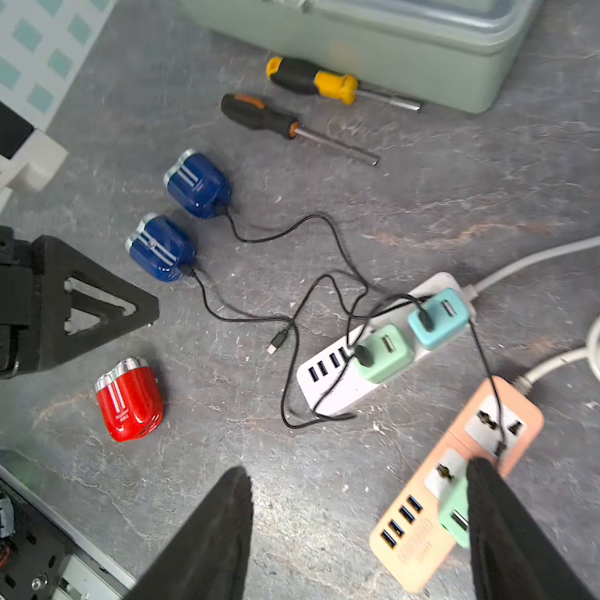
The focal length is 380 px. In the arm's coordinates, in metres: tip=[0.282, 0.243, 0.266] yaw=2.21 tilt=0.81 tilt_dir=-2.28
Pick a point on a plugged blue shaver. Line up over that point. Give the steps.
Plugged blue shaver: pixel (159, 246)
Where the gripper would land: (420, 442)
Error right in the picture ~ -0.263 m
Error up in the picture ~ 0.176 m
Picture right, in the arm's axes = (cos(yaw), sin(yaw)) = (cos(2.21), sin(2.21)) = (-0.597, 0.803)
Picture up, in the arm's axes = (-sin(yaw), cos(yaw)) = (-0.803, -0.597)
Move = error right * picture right + error up * picture up = -0.263 * (-0.597, 0.803) + 0.176 * (-0.803, -0.597) = (0.016, -0.316) m
New position = tip + move = (0.282, 0.243) + (0.016, -0.316) = (0.298, -0.073) m
Distance to move = sqrt(0.016**2 + (-0.316)**2) = 0.316 m
Lined up already (within 0.02 m)? 0.316 >= 0.02, so no
